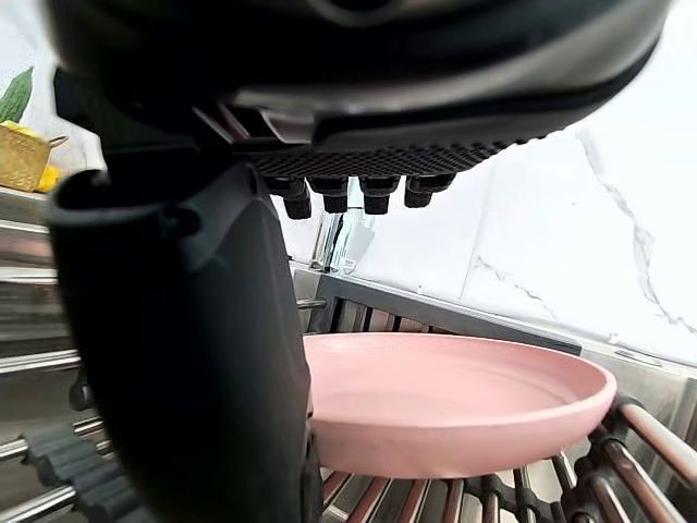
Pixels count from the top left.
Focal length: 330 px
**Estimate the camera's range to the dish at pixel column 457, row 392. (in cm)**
20.0 centimetres.

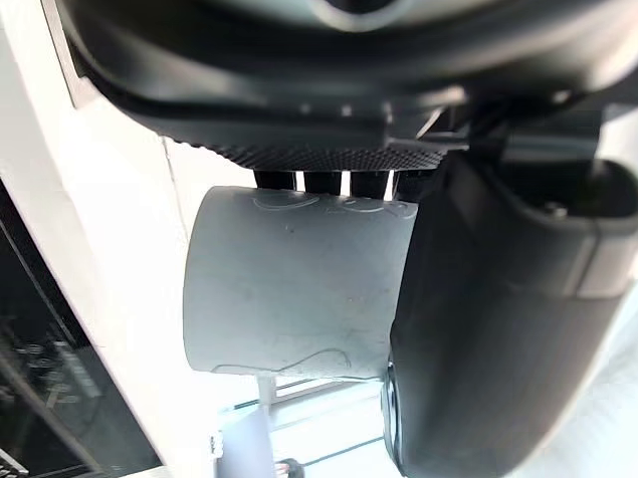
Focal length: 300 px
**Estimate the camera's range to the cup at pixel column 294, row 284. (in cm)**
8.4 centimetres.

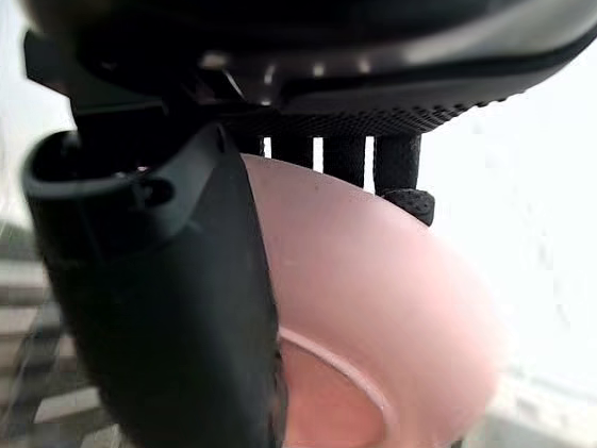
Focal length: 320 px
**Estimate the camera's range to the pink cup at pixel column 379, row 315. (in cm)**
8.4 centimetres.

